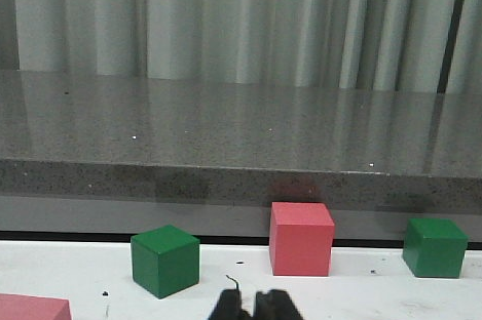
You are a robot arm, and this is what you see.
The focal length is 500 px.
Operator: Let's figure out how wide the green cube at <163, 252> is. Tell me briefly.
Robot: Width-wise, the green cube at <163, 252> comes in at 6.4 cm.
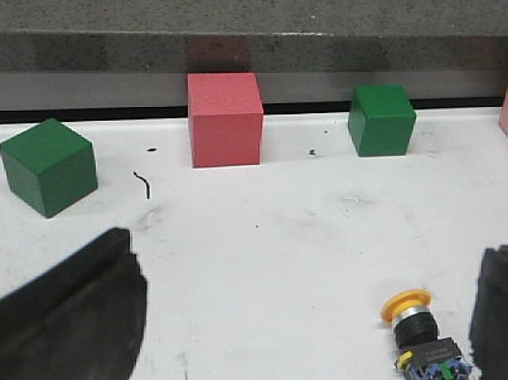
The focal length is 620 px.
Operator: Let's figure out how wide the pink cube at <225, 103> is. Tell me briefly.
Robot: Width-wise, the pink cube at <225, 103> comes in at 6.0 cm.
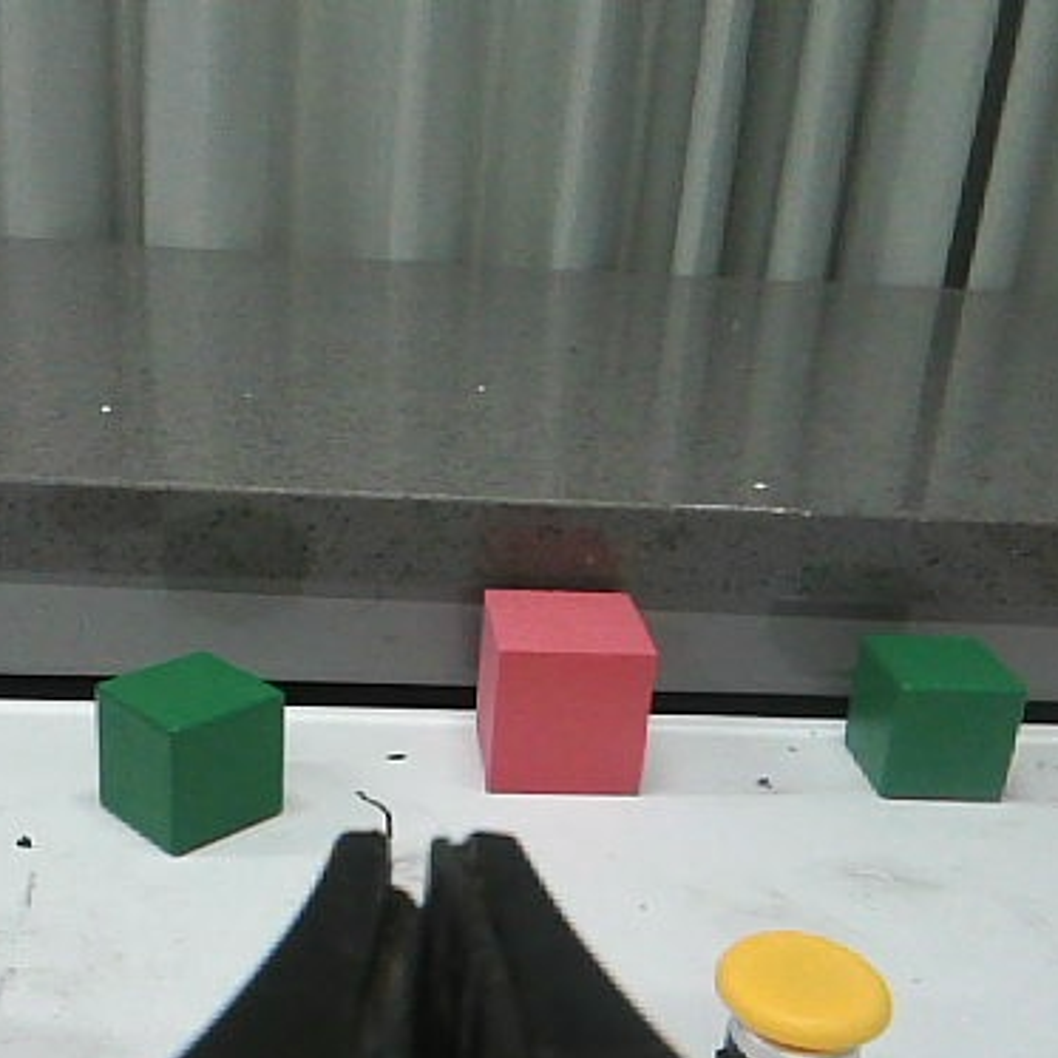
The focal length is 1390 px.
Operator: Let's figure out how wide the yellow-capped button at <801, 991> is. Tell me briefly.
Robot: Width-wise, the yellow-capped button at <801, 991> comes in at 3.7 cm.
